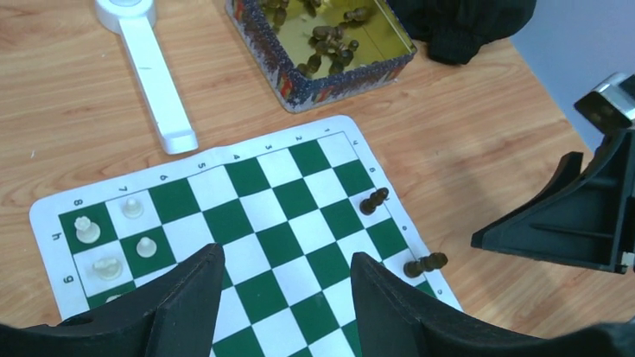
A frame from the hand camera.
Query: How far do I shift left or right to line up with the board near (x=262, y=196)? I need it in centimeters. Roughly is fine.
Result: 3 centimetres to the left.
Query: Quick one: depth of the board? I need it in centimeters. Roughly is fine.
Result: 37 centimetres.
